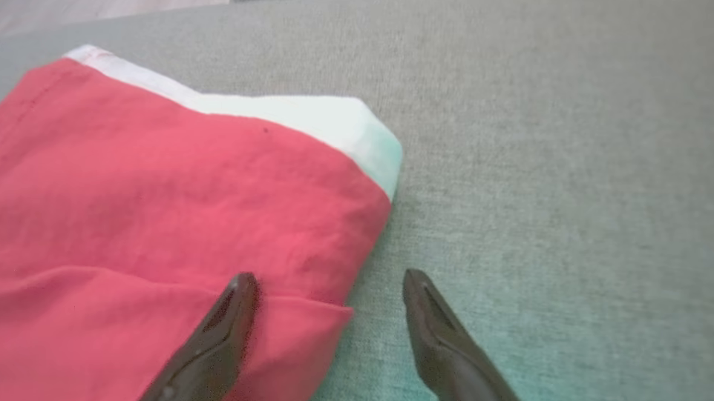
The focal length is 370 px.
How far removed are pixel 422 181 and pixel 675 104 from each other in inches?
4.26

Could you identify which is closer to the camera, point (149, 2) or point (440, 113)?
point (440, 113)

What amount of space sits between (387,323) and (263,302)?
46mm

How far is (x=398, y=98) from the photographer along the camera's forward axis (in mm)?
180

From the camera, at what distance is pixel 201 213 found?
108 millimetres

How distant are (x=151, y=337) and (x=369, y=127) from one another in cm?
9.0

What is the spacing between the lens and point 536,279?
12.4 cm

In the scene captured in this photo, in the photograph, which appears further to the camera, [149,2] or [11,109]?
[149,2]

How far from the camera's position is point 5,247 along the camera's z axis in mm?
103

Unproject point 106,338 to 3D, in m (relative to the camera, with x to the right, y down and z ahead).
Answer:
(-0.068, 0.037, 0.089)

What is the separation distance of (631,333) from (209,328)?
12.4cm

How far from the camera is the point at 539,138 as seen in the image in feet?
0.516

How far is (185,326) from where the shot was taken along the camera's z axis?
3.61 inches

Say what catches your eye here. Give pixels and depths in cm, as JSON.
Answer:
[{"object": "red cloth", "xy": [108, 239], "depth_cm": 10.7}]

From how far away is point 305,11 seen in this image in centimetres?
24.4

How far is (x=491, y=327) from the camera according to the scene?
11.7 centimetres

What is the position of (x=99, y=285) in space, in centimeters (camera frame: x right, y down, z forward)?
(-7.5, 2.4, 9.7)

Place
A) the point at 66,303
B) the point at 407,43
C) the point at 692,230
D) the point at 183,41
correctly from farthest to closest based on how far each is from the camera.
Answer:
the point at 183,41
the point at 407,43
the point at 692,230
the point at 66,303
